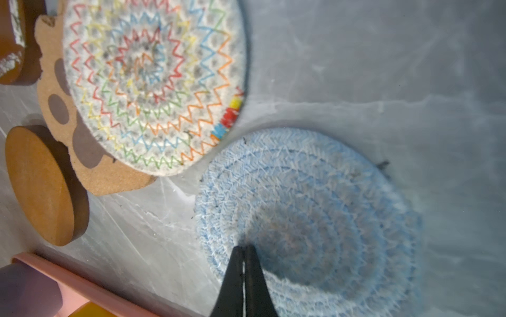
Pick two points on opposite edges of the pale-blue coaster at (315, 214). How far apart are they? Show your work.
True size ≈ 10.4 cm
Opposite edges: (198, 222), (421, 222)
Size in the image = 421 - 198 = 223 px
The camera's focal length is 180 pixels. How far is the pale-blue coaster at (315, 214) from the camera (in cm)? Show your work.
Depth = focal length * true size / size in the image = 180 * 10.4 / 223 = 8.4 cm
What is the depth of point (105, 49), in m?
0.09
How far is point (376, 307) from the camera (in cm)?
7.8
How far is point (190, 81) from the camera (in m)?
0.09
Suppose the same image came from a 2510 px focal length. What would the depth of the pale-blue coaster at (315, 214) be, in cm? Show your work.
Depth = focal length * true size / size in the image = 2510 * 10.4 / 223 = 117.1 cm
